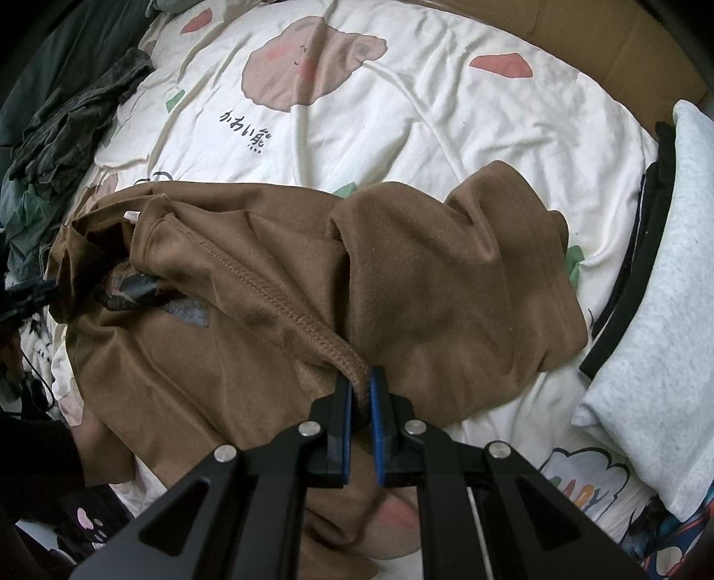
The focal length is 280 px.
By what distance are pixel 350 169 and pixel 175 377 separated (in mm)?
231

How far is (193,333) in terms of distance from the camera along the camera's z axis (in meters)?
0.20

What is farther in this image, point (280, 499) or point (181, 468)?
point (181, 468)

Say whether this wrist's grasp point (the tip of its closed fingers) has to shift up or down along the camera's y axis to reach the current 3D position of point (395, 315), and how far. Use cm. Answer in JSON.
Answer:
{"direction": "up", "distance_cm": 3.0}

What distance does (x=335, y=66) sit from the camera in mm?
212

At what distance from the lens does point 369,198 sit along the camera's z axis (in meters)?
0.13

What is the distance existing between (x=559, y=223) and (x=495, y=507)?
0.16 meters

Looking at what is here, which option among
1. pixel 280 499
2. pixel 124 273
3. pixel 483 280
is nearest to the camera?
pixel 280 499

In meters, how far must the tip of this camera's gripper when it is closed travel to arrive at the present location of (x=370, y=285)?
0.04

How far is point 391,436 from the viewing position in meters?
0.07

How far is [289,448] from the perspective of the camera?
0.07 meters

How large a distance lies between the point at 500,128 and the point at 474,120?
2.4cm

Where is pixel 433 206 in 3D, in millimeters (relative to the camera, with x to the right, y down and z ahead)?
(40, -50, 133)

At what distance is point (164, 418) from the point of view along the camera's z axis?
0.18m

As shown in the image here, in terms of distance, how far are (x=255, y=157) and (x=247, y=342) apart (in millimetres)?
167

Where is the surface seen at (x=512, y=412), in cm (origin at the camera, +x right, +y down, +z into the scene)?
(10.4, 7.5, 15.4)

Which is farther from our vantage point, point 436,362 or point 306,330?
point 436,362

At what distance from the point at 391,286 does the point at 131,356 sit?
257 millimetres

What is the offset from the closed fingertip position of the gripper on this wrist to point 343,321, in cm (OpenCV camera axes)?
(-0.8, -2.7, 0.1)

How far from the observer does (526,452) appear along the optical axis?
0.492ft

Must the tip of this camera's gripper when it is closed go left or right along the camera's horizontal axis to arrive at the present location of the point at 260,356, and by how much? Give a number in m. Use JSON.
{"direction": "left", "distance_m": 0.068}

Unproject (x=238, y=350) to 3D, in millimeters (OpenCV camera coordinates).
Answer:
(-87, 36, 185)

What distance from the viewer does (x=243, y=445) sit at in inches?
6.95

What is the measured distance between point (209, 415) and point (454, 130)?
310 millimetres

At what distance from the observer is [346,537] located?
0.535 ft

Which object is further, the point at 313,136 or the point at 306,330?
the point at 313,136

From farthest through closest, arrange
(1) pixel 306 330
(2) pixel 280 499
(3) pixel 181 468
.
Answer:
(3) pixel 181 468 → (1) pixel 306 330 → (2) pixel 280 499
